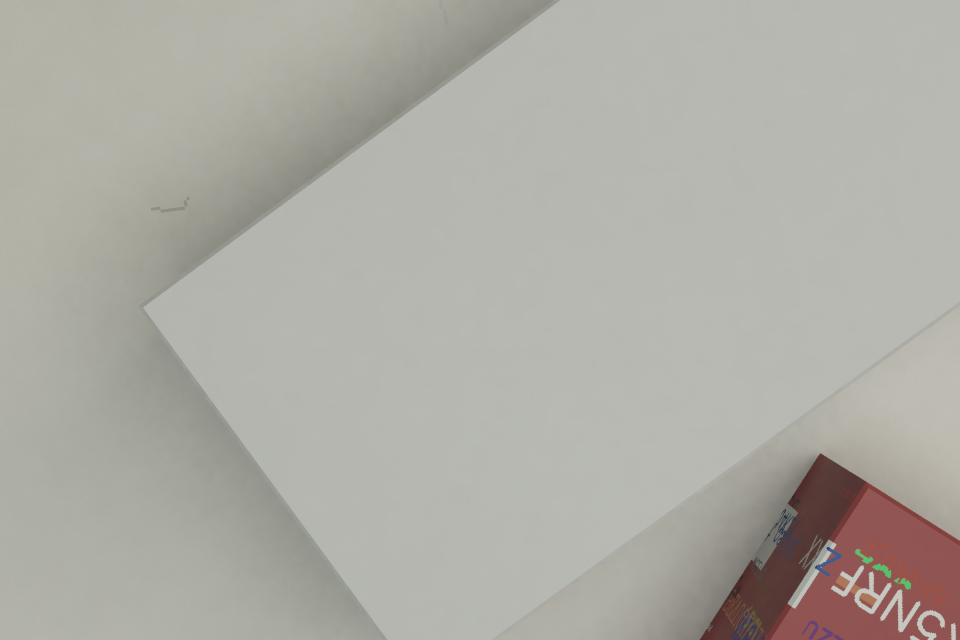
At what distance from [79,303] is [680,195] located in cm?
13.8

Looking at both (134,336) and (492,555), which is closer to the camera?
(492,555)

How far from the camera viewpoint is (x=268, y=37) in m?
0.368

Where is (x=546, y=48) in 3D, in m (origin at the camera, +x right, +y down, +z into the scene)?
(0.012, -0.049, 0.311)

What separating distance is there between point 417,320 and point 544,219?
1.16 inches

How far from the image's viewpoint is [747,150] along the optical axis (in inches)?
12.26

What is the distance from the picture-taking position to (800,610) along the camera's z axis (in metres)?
0.321

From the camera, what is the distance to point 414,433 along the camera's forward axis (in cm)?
31.4

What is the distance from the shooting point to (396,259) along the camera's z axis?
0.313 m

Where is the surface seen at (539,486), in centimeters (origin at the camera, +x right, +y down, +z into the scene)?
(1.1, 3.0, 31.4)

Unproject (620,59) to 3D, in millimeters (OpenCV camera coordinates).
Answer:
(25, -47, 311)

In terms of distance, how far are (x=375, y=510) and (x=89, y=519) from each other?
0.087 meters

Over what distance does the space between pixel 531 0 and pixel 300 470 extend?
0.386 feet

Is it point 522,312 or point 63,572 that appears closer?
point 522,312

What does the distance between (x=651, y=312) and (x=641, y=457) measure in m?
0.027

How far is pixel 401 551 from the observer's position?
0.315 meters

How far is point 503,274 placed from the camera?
313mm

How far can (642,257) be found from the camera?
31.2cm

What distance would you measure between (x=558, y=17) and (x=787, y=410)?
8.3 centimetres

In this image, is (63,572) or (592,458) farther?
(63,572)

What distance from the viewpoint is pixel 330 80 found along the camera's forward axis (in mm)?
368
